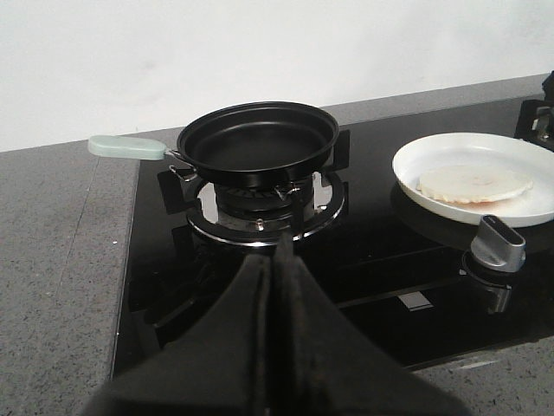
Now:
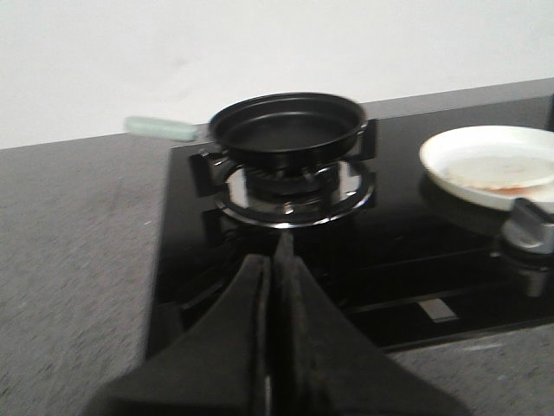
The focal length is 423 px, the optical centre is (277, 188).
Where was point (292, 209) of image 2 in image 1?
[264, 225]
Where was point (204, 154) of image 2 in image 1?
[174, 170]
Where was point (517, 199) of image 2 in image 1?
[484, 216]
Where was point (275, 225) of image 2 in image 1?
[247, 244]
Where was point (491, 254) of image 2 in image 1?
[459, 271]
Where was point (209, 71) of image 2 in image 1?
[179, 75]
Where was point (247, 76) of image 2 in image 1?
[218, 80]
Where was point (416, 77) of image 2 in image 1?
[389, 78]
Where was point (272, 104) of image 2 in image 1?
[244, 114]
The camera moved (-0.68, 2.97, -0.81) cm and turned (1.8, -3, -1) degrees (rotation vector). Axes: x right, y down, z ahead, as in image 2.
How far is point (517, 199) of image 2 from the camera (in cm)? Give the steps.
In image 1: (484, 216)
Lens distortion: small
Without the rotation = (484, 216) rotated by (-1.8, 3, 1) degrees = (512, 234)
Shift in y = 234 - 199 = 35 px
Pixels from centre = 234 - 188 = 46 px
Depth = (focal length * move down - pixels from centre * move ahead) / shift = (423 * 2.97 - 46 * (-0.81)) / 35 = (1256.31 - (-37.26)) / 35 = 1293.57 / 35 = 37.0 cm
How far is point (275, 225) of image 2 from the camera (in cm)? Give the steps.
In image 1: (247, 244)
Lens distortion: small
Without the rotation = (247, 244) rotated by (-1.8, 3, 1) degrees = (268, 257)
Shift in y = 257 - 225 = 32 px
Pixels from centre = 257 - 188 = 69 px
Depth = (focal length * move down - pixels from centre * move ahead) / shift = (423 * 2.97 - 69 * (-0.81)) / 32 = (1256.31 - (-55.89)) / 32 = 1312.2 / 32 = 41.0 cm
